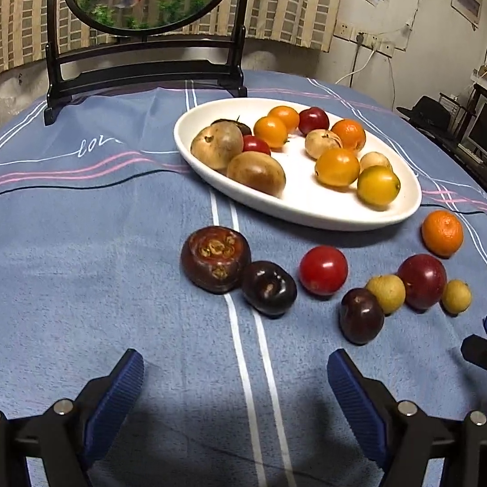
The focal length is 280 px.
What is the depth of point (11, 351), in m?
0.116
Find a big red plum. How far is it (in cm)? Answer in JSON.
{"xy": [421, 280], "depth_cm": 15.2}
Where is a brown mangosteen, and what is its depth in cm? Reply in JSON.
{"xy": [215, 259], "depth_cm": 15.2}
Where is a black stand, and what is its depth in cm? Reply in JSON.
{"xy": [145, 70], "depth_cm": 37.6}
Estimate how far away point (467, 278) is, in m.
0.197
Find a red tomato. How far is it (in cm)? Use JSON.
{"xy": [323, 270], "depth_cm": 15.3}
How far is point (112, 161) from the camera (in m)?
0.226
